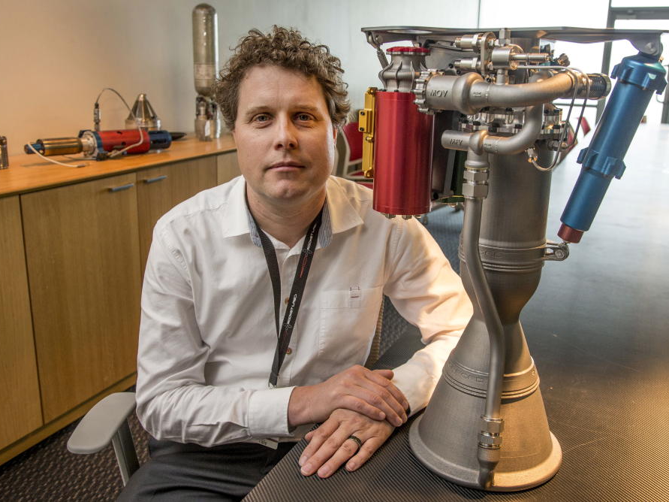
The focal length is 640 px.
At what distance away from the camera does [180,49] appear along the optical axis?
3.54 metres

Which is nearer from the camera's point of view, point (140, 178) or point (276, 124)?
point (276, 124)

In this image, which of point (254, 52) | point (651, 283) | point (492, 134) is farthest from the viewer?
point (651, 283)

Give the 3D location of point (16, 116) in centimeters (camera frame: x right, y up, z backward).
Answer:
(-132, 56, -266)

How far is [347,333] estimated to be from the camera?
135cm

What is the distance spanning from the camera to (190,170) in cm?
291

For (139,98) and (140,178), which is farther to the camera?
(139,98)

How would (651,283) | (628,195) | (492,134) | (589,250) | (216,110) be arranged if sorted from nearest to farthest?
1. (492,134)
2. (651,283)
3. (589,250)
4. (628,195)
5. (216,110)

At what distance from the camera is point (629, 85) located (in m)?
0.70

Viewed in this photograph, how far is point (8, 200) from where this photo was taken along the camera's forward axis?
6.65ft

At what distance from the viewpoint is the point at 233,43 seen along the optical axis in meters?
3.98

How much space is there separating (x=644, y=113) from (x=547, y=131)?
0.34ft

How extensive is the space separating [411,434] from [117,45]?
2789mm

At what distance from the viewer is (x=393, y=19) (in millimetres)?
6525

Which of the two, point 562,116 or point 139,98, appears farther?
point 139,98

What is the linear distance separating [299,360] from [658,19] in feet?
36.2

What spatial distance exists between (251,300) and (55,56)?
2.02 meters

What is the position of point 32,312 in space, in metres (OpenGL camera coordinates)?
(-1.03, -0.21, -2.19)

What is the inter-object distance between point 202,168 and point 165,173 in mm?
279

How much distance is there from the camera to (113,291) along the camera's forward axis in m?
2.53

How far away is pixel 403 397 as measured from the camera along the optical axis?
101 centimetres

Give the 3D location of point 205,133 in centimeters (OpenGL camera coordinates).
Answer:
(-68, 62, -339)

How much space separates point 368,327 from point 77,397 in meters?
1.54
